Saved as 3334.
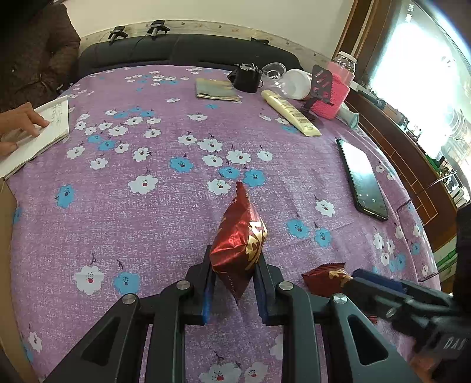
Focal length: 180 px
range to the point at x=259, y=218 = 10.7 centimeters
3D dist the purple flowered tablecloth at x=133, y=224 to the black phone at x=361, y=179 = 30.0 centimeters
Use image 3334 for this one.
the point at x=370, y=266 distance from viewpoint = 14.9 centimeters
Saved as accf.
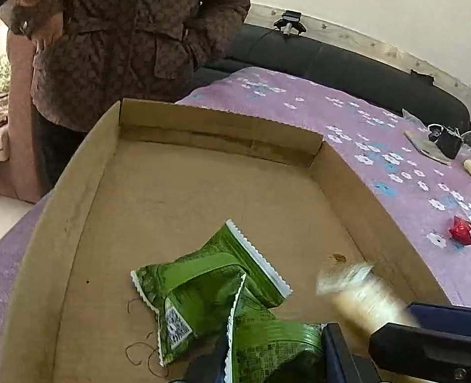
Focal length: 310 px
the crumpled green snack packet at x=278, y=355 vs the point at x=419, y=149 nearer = The crumpled green snack packet at x=278, y=355
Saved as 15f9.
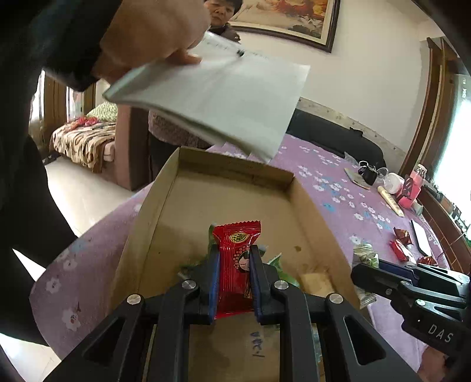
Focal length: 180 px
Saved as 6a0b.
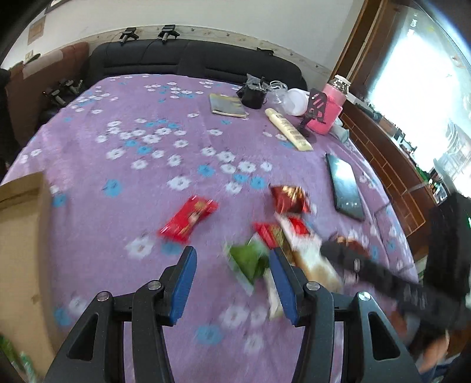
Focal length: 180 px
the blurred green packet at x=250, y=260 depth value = 14.7 centimeters
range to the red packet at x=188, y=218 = 17.5 centimeters
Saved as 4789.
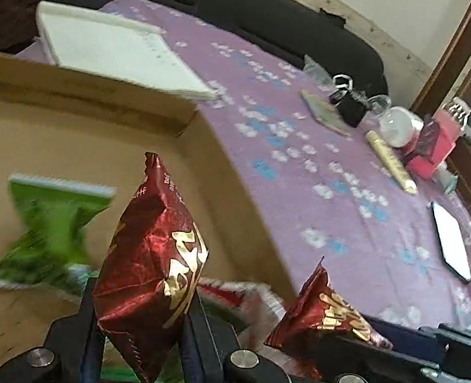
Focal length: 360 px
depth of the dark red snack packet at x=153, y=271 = 8.7 centimeters
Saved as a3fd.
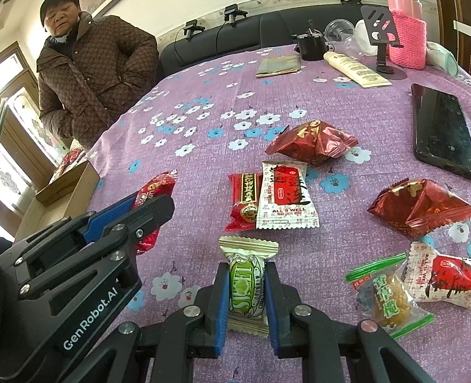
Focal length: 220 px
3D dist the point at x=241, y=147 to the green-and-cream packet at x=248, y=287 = 15.6 centimeters
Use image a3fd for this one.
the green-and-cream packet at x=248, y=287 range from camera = 10.0 centimeters
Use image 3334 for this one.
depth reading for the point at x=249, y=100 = 31.8 centimeters
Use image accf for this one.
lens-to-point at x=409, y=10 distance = 135.4 centimeters
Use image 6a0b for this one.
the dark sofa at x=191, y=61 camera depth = 98.0 centimeters
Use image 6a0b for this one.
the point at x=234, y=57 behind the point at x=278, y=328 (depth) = 88.3 centimeters
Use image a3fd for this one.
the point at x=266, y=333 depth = 9.9 centimeters
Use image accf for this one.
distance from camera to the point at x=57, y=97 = 47.0 centimeters
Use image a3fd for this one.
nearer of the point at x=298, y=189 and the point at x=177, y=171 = The point at x=298, y=189
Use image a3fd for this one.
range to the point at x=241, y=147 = 22.4 centimeters
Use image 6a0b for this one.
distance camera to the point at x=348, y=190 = 30.1 centimeters
